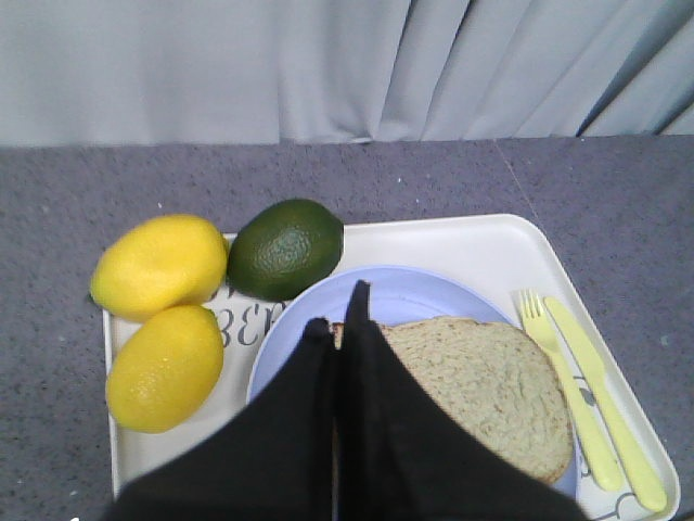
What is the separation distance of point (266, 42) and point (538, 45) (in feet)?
0.78

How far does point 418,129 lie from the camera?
1.729ft

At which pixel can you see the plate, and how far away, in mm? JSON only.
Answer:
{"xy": [423, 295], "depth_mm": 427}

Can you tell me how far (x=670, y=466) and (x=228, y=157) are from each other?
42.2 centimetres

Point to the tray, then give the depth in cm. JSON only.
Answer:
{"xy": [489, 243], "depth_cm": 48.8}

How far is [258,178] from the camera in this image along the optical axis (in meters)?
0.46

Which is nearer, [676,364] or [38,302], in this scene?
[38,302]

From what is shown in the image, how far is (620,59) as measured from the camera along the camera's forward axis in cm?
52.6

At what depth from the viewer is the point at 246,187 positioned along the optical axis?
1.473 feet

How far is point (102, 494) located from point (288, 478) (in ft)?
0.97

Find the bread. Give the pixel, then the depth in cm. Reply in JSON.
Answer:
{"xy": [476, 385], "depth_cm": 32.7}

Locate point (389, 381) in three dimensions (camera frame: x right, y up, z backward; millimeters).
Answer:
(7, -24, -89)

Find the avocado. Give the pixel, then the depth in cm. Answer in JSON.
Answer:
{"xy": [285, 248], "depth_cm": 35.2}

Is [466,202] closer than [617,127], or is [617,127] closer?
[466,202]

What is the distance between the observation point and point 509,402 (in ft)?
1.07

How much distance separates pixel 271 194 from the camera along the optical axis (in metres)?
0.45

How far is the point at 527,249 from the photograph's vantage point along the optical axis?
0.50 metres

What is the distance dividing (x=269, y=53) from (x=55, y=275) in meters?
0.22

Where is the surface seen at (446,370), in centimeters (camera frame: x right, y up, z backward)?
(6.1, -8.3, -32.9)

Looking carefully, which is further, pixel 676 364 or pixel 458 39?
pixel 676 364

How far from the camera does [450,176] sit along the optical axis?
530mm
